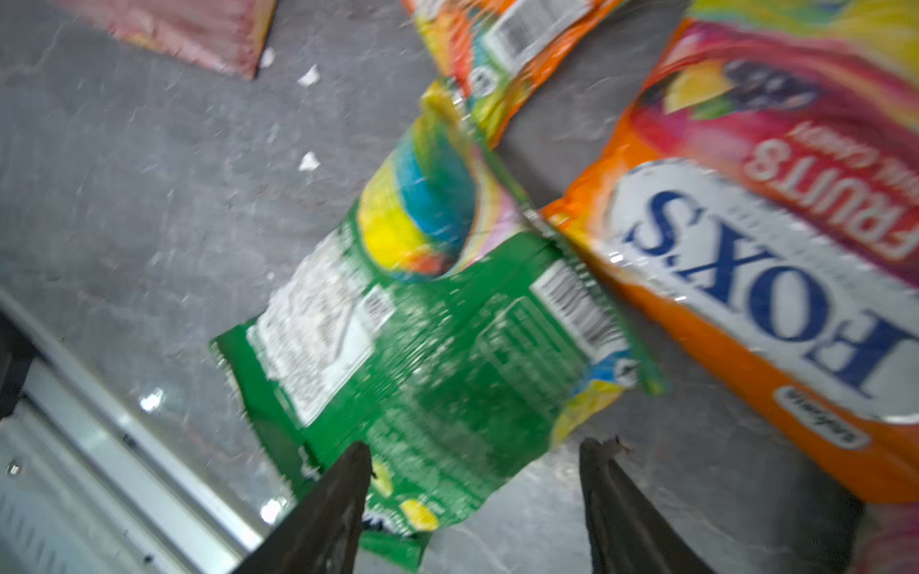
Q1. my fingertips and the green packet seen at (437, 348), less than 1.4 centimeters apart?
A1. no

